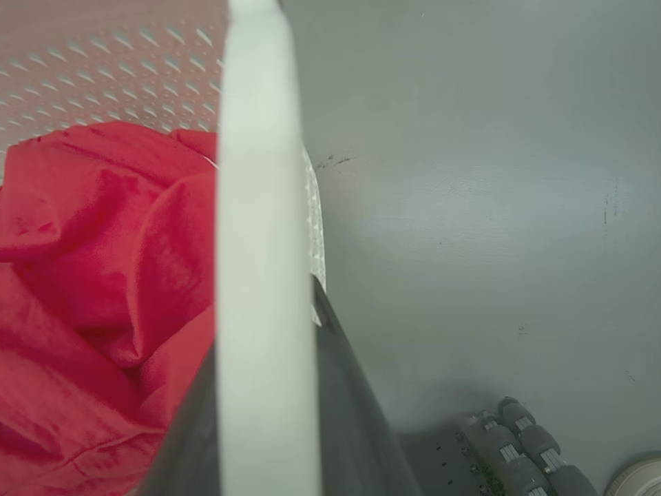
Estimate the camera's range to the surface at [352, 233].
1. 14 inches
2. 25 inches
1
What distance separates the surface at [495, 271] from the surface at [352, 233]?
1. 14 inches
2. 3 inches
3. 9 inches
4. 5 inches
4
At what distance from the camera does the surface at [394, 322] appear?
1. 28 inches
2. 14 inches
3. 118 inches
4. 58 inches
2
Calculate the distance from the surface at [466, 107] to the surface at [394, 322].
1. 2 inches
2. 8 inches
3. 5 inches
4. 3 inches
2
How far would I have to move to get from the surface at [589, 240] to the surface at [525, 95] in a straight line?
1. 6 inches
2. 10 inches
3. 3 inches
4. 19 inches
1
What distance is the surface at [589, 240] from the camera at?
1. 112 inches
2. 13 inches
3. 55 inches
4. 27 inches
2
